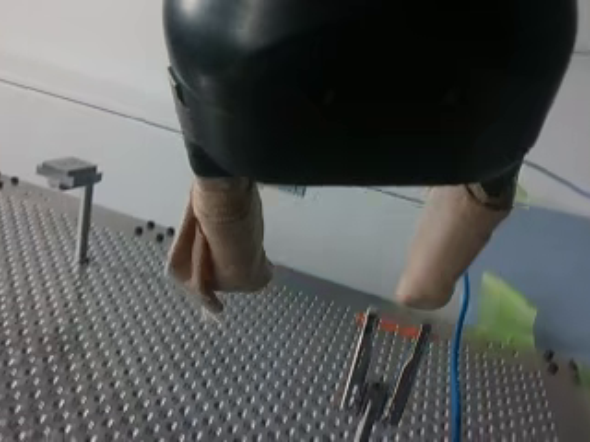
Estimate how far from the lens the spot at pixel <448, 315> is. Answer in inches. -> Approximately 28.4 inches
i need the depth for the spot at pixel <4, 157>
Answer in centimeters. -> Approximately 132.2 centimeters
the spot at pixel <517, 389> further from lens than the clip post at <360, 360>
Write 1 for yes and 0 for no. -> 1
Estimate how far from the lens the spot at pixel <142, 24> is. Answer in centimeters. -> Approximately 137.3 centimeters
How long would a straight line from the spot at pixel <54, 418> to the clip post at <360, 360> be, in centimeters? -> Approximately 23.9 centimeters
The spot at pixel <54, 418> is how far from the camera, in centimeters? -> Approximately 39.7 centimeters
